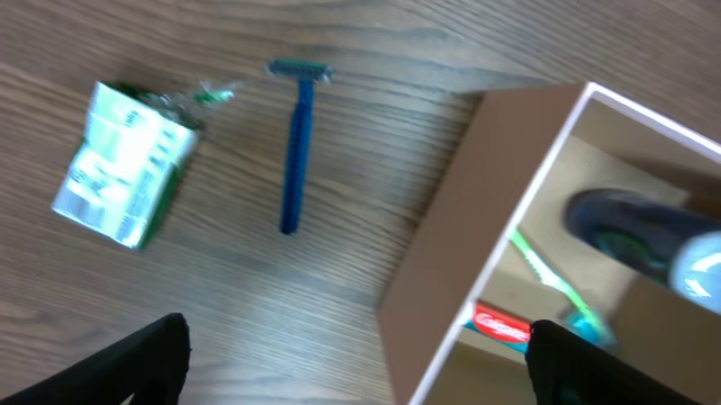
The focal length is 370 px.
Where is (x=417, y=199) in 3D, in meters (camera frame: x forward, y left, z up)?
(0.263, -0.040, 0.003)

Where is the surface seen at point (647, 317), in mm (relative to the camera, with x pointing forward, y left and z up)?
(272, -215, -86)

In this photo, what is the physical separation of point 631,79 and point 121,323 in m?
0.407

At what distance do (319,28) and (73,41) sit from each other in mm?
148

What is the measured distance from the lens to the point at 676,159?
0.194 m

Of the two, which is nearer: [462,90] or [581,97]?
[581,97]

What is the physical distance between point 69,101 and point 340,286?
215mm

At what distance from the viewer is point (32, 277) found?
0.832 ft

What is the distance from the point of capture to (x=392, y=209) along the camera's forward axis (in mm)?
263

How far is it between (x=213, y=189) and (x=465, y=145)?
0.173m

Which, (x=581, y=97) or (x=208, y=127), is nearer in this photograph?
(x=581, y=97)

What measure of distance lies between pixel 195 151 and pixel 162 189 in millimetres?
34

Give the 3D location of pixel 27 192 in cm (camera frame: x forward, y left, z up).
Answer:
(23.9, 22.0, 0.7)

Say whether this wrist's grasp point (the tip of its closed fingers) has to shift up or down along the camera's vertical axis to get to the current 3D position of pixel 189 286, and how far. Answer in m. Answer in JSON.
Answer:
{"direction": "down", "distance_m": 0.026}

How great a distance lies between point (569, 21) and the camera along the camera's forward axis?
0.240 metres

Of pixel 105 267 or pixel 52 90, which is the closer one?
pixel 52 90

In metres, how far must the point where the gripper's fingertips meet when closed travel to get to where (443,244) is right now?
0.133

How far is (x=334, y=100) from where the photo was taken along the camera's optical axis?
24.0 centimetres

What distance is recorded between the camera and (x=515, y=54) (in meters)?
0.242

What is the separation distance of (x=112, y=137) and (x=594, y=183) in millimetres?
323

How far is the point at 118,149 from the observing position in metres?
0.209

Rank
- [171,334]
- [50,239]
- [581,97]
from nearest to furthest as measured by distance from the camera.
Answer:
[171,334] < [581,97] < [50,239]

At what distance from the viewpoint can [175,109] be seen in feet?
0.726

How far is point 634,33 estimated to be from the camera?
0.245 m

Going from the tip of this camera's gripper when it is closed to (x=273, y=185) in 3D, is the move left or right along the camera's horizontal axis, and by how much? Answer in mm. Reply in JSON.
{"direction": "left", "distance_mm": 60}

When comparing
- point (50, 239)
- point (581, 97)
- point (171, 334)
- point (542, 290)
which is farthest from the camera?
point (542, 290)

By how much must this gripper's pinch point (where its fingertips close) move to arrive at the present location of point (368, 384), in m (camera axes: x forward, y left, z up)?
(0.205, -0.007, -0.115)
